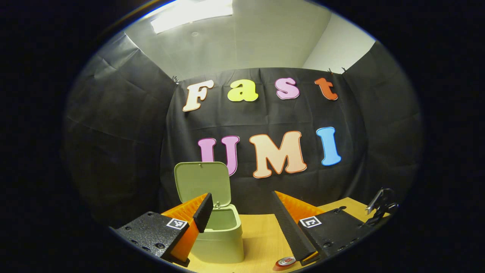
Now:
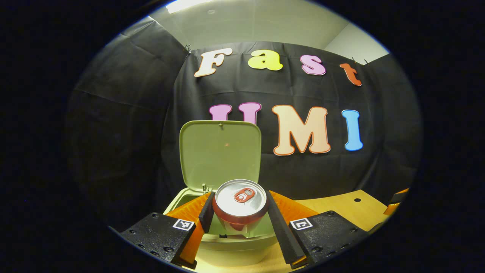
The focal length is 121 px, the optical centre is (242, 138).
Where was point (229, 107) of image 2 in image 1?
[214, 140]
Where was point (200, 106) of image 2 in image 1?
[190, 140]
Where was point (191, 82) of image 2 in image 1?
[181, 116]
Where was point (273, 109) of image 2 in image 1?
[250, 139]
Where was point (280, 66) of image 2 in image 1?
[256, 96]
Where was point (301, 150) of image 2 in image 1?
[278, 172]
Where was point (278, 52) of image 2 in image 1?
[254, 80]
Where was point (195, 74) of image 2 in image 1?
[183, 109]
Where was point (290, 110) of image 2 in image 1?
[266, 138]
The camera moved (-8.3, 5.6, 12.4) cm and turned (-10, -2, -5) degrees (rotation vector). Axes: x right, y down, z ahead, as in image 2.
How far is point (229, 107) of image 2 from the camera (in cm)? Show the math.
Match in image 1: (214, 140)
Lens distortion: too large to triangulate
Depth ≈ 65.5 cm
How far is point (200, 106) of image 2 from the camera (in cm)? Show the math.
Match in image 1: (190, 140)
Lens distortion: too large to triangulate
Depth ≈ 69.6 cm
